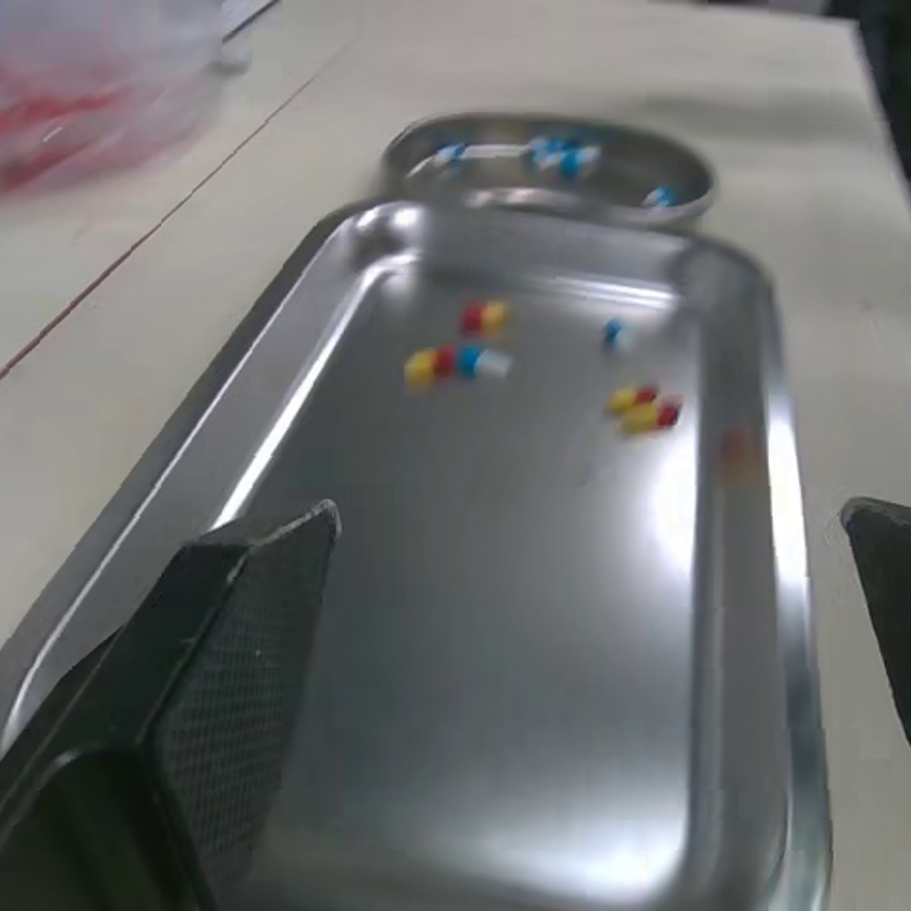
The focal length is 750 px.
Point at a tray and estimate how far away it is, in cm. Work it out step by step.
Location: (545, 162)
Endpoints: (389, 146), (715, 184)
Size in pixels = √((715 - 389)² + (184 - 146)²) = 328 px
True size ≈ 17.9 cm
Distance from the camera = focal length × true size / size in pixels = 750 × 17.9 / 328 = 40.9 cm
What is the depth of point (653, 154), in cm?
43.0
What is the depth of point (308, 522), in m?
0.087
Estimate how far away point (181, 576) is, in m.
0.070
